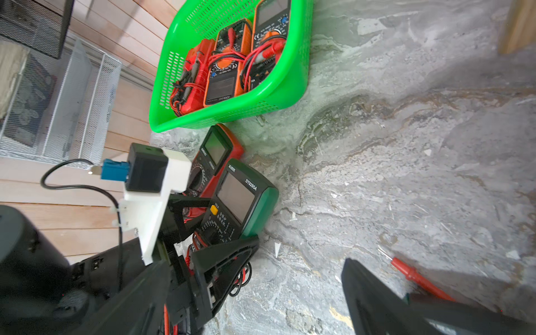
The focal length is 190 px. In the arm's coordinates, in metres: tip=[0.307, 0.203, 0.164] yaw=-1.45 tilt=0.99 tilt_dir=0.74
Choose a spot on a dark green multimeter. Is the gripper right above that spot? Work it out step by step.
Dark green multimeter: pixel (244, 199)
Where the gripper would land: (350, 247)
Error right in the picture ≈ -0.084 m
Error up in the picture ≈ 0.047 m
Picture right, in the arm's axes = (cos(yaw), sin(yaw)) = (cos(-1.45), sin(-1.45)) = (0.121, -0.993)
Picture up, in the arm's axes = (-sin(yaw), cos(yaw)) = (0.993, 0.121)
Move = error right · picture right + error up · picture up = -0.084 · (0.121, -0.993) + 0.047 · (0.993, 0.121) = (0.037, 0.089) m
New position = tip + move = (0.307, 0.203) + (0.037, 0.089) = (0.344, 0.292) m
Distance to move = √(0.037² + 0.089²) = 0.096 m
Lined up (within 0.02 m)? 0.096 ≥ 0.02, so no
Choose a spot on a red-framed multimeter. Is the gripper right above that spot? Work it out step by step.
Red-framed multimeter: pixel (220, 148)
Where the gripper would land: (350, 247)
Error right in the picture ≈ -0.190 m
Error up in the picture ≈ 0.144 m
Picture right, in the arm's axes = (cos(yaw), sin(yaw)) = (cos(-1.45), sin(-1.45)) = (0.121, -0.993)
Picture up, in the arm's axes = (-sin(yaw), cos(yaw)) = (0.993, 0.121)
Move = error right · picture right + error up · picture up = -0.190 · (0.121, -0.993) + 0.144 · (0.993, 0.121) = (0.120, 0.206) m
New position = tip + move = (0.307, 0.203) + (0.120, 0.206) = (0.427, 0.409) m
Distance to move = √(0.120² + 0.206²) = 0.238 m
Lined up (within 0.02 m)? 0.238 ≥ 0.02, so no
